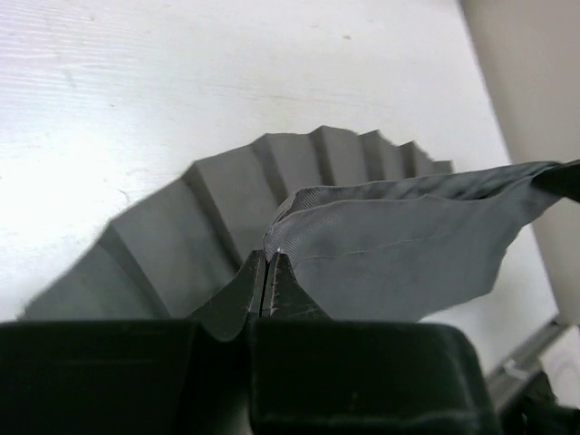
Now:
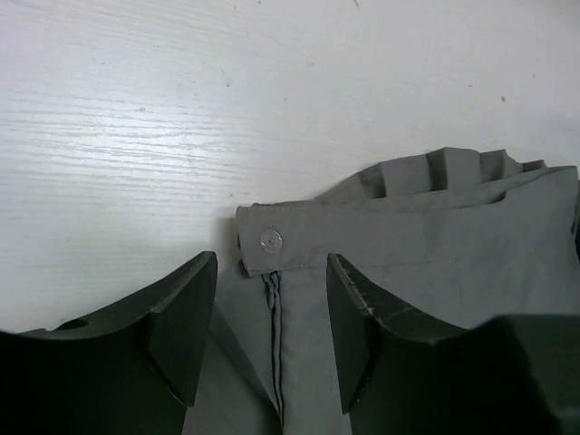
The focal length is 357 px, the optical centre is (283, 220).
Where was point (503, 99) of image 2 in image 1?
[348, 37]
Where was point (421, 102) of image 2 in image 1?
[274, 37]
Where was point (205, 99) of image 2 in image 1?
[73, 28]
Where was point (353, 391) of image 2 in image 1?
on the gripper
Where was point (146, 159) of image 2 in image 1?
[25, 74]
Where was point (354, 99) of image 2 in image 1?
[212, 33]
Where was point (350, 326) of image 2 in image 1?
on the gripper
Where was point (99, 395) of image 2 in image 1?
on the gripper
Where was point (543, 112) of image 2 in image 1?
[385, 48]
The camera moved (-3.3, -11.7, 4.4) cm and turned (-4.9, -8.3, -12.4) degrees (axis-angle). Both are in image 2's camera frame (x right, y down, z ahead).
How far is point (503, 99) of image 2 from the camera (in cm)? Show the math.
In image 1: (348, 37)
Lens distortion: small
With the camera's turn undone = (348, 37) rotated by (4.9, 8.3, 12.4) degrees = (453, 13)
Parallax in y = 13 − 99 = -86 px
Pixels from centre = 13 − 220 = -207 px
Depth = (focal length × move down − pixels from centre × move ahead) / parallax = (357 × (-11.7) − (-207) × 4.4) / (-86) = (-4176.9 − (-910.8)) / (-86) = -3266.1 / (-86) = 38.0 cm
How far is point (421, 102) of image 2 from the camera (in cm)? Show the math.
In image 1: (274, 37)
Lens distortion: small
With the camera's turn undone = (274, 37) rotated by (4.9, 8.3, 12.4) degrees = (372, 2)
Parallax in y = 2 − 102 = -100 px
Pixels from centre = 2 − 220 = -218 px
Depth = (focal length × move down − pixels from centre × move ahead) / parallax = (357 × (-11.7) − (-218) × 4.4) / (-100) = (-4176.9 − (-959.2)) / (-100) = -3217.7 / (-100) = 32.2 cm
